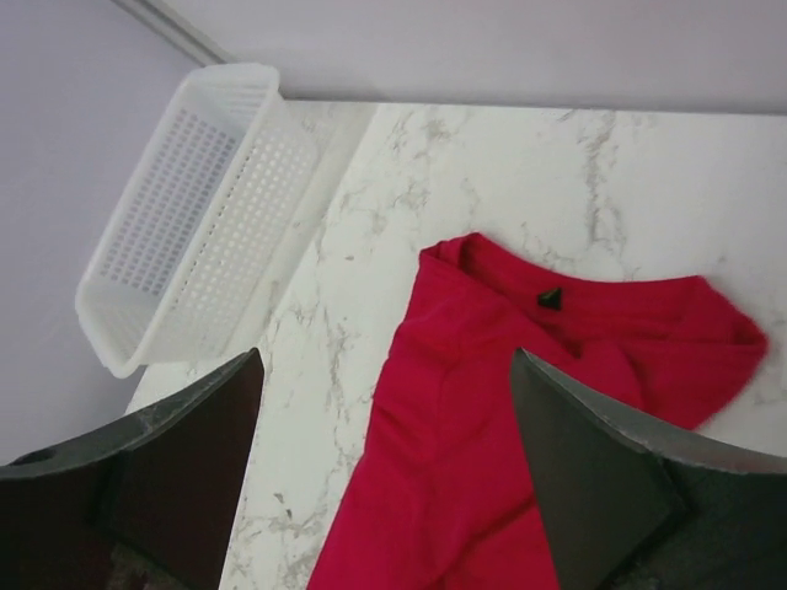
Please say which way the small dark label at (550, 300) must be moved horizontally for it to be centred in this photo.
left
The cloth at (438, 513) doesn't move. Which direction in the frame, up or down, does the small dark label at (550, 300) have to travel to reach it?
down
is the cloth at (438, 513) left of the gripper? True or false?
False.
